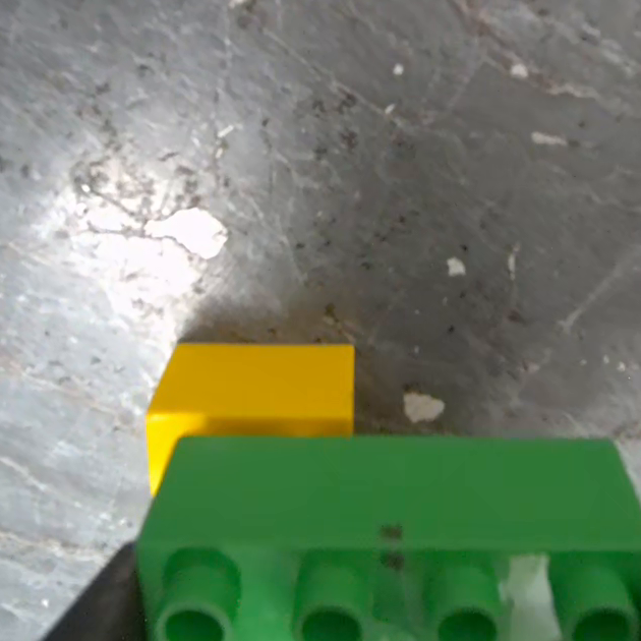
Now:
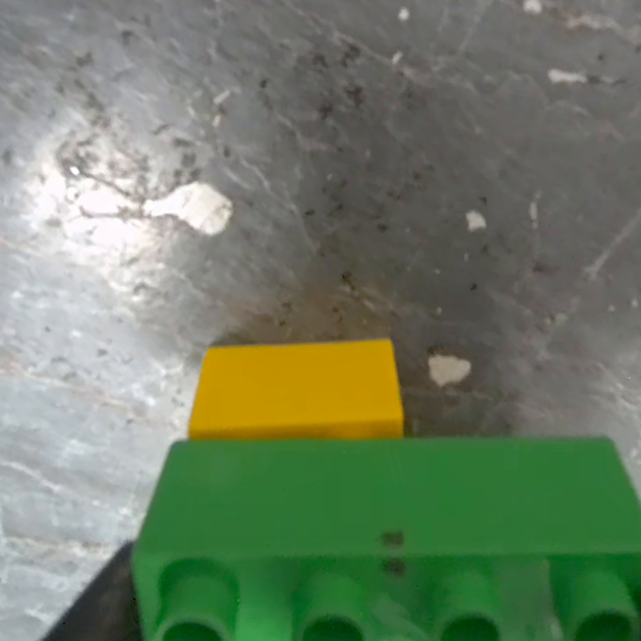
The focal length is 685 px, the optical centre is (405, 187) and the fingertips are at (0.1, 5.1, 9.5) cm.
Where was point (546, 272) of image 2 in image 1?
[521, 322]
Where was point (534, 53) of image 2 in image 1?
[518, 115]
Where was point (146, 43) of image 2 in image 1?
[159, 77]
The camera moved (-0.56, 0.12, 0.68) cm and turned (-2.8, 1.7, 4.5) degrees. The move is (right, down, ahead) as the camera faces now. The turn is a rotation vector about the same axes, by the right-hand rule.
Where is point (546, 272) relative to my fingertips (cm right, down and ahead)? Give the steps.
Same point in image 1: (521, 322)
Lens distortion: small
Corrected for the turn = (521, 322) rotated by (2.8, -1.7, -4.5) degrees = (508, 278)
Parallax in x = 508 − 546 = -38 px
Pixels from centre = 508 − 405 = 103 px
Depth = (focal length × move right − pixels from centre × move ahead) ÷ parallax = (685 × (-0.56) − 103 × 0.68) ÷ (-38) = (-383.6 − 70.04) ÷ (-38) = -453.64 ÷ (-38) = 11.9 cm
Right of the camera = (x − centre x) × depth ÷ focal length = (546 − 405) × 11.9 ÷ 685 = 2.4 cm
Down from the camera = (y − centre y) × depth ÷ focal length = (272 − 187) × 11.9 ÷ 685 = 1.5 cm
Offset = (right, down, depth) − fingertips = (2.4, 1.5, 11.9) − (0.1, 5.1, 9.5) = (2.3, -3.6, 2.4) cm
Between the fingers? no
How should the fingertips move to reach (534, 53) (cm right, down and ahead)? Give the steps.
Same point in image 1: (518, 115)
Lens distortion: small
Corrected for the turn = (518, 115) rotated by (2.8, -1.7, -4.5) degrees = (491, 73)
Parallax in x = 491 − 534 = -43 px
Pixels from centre = 491 − 405 = 86 px
Depth = (focal length × move right − pixels from centre × move ahead) ÷ parallax = (685 × (-0.56) − 86 × 0.68) ÷ (-43) = (-383.6 − 58.48) ÷ (-43) = -442.08 ÷ (-43) = 10.3 cm
Right of the camera = (x − centre x) × depth ÷ focal length = (534 − 405) × 10.3 ÷ 685 = 1.9 cm
Down from the camera = (y − centre y) × depth ÷ focal length = (53 − 187) × 10.3 ÷ 685 = -2.0 cm
Offset = (right, down, depth) − fingertips = (1.9, -2.0, 10.3) − (0.1, 5.1, 9.5) = (1.8, -7.1, 0.8) cm
Between the fingers? no
